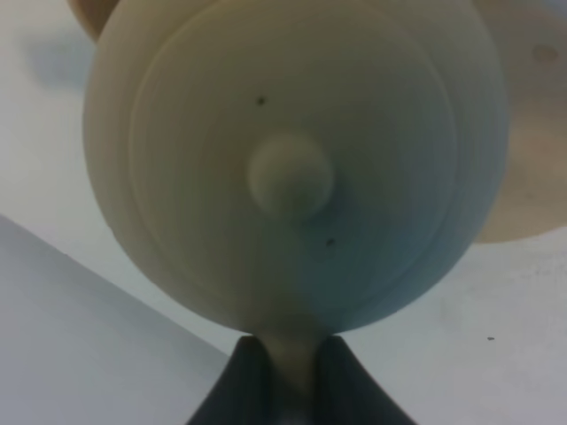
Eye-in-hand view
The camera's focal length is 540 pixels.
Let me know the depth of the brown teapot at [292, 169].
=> The estimated depth of the brown teapot at [292, 169] from the camera is 3.9 in.
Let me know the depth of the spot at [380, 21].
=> The estimated depth of the spot at [380, 21] from the camera is 3.7 in.
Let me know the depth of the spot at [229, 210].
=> The estimated depth of the spot at [229, 210] from the camera is 4.1 in.
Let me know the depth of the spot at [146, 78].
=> The estimated depth of the spot at [146, 78] from the camera is 3.9 in.
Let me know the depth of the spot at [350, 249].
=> The estimated depth of the spot at [350, 249] from the camera is 4.2 in.
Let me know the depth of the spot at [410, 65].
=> The estimated depth of the spot at [410, 65] from the camera is 3.8 in.
